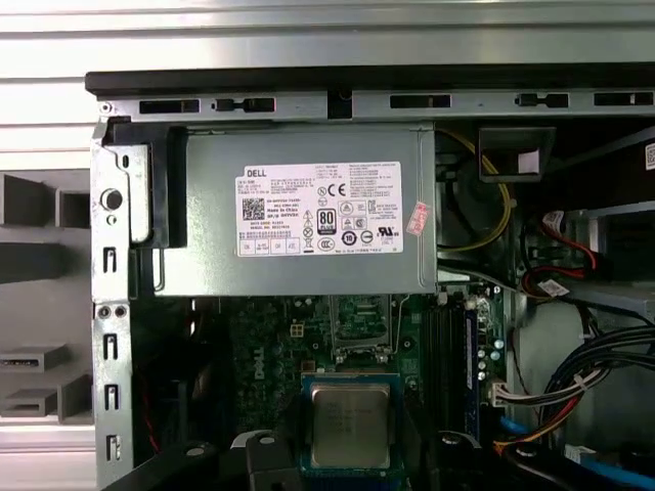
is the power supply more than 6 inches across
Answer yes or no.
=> no
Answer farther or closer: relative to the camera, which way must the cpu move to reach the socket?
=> farther
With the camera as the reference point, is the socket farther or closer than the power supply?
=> farther
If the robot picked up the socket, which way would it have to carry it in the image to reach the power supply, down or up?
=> up
